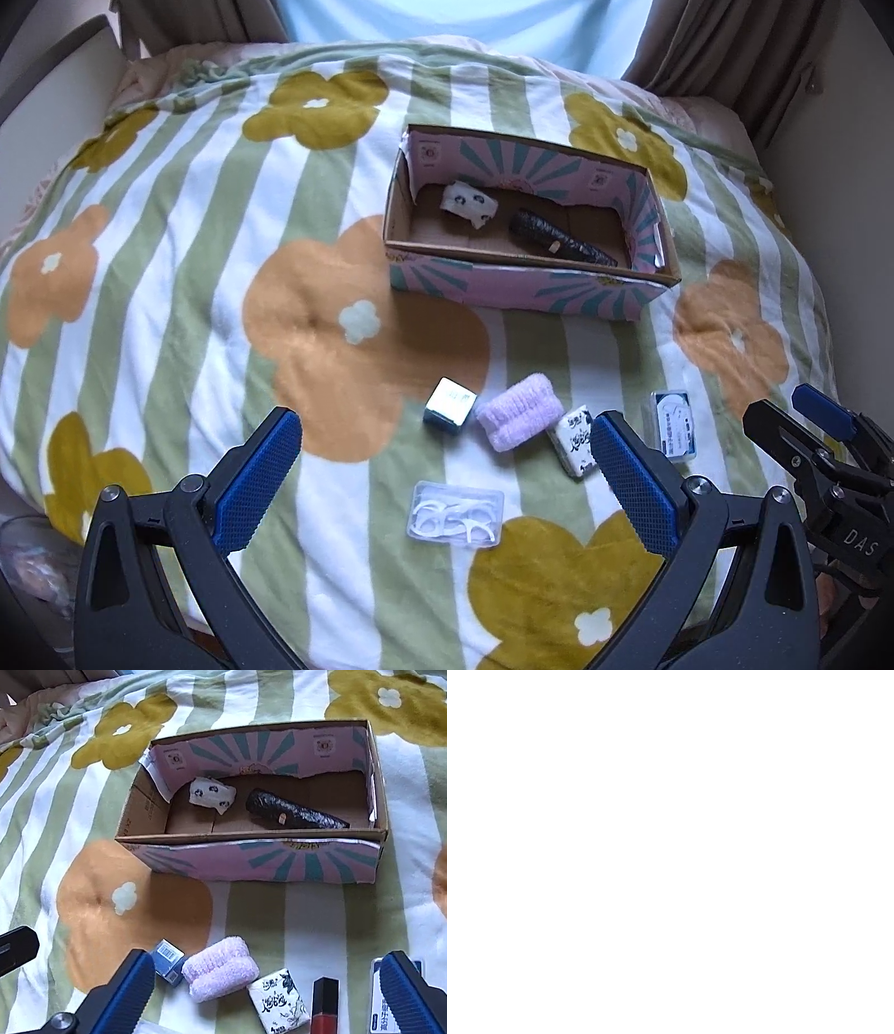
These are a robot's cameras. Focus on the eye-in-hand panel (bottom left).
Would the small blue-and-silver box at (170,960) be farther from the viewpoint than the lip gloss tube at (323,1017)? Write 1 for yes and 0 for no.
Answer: 1
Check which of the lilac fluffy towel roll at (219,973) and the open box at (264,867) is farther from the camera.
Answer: the open box
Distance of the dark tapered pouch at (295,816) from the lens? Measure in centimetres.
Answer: ~38.7 centimetres
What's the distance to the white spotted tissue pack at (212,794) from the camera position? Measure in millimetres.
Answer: ~445 millimetres
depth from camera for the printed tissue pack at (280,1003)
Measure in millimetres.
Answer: ~290 millimetres
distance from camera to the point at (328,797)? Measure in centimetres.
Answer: ~41.5 centimetres
